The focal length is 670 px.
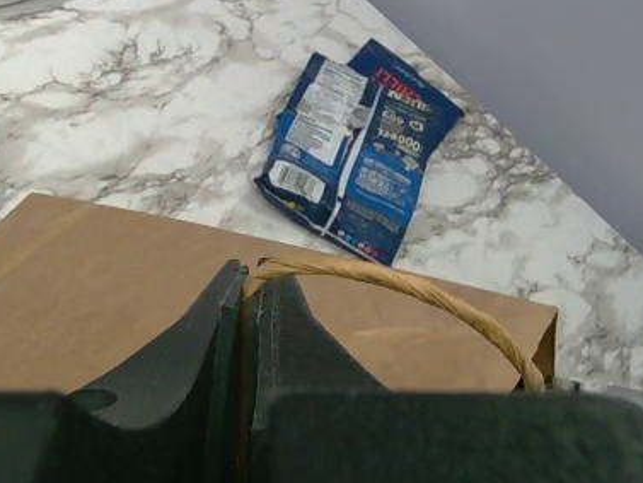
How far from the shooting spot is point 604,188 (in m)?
0.755

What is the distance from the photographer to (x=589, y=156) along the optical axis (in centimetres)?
75.7

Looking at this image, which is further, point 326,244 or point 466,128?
point 466,128

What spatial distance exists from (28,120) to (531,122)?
54.8 cm

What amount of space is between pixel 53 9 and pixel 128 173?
202 mm

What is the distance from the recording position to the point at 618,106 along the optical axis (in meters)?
0.710

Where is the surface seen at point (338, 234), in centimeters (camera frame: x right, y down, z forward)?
(1.4, -0.7, 56.7)

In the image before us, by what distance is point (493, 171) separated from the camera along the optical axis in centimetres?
71.7

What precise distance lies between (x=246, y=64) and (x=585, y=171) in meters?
0.397

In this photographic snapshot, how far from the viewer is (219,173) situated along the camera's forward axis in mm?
580

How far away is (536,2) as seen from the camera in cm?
71.4

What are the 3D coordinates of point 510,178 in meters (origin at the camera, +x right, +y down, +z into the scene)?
(0.201, -0.068, 0.719)

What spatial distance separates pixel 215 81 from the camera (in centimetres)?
63.8

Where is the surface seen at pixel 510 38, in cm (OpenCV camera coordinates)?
(21.4, -23.0, 75.1)

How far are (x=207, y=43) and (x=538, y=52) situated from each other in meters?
0.364

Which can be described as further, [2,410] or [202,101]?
[202,101]

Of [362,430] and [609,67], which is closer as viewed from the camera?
[362,430]

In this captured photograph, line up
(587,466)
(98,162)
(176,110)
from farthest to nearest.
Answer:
(176,110) > (98,162) > (587,466)

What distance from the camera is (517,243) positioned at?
670mm

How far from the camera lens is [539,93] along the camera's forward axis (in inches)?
29.91

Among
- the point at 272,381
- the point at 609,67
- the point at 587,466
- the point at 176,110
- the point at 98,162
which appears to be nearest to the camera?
the point at 587,466

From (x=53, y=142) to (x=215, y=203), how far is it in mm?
142

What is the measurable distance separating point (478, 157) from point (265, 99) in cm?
23.8
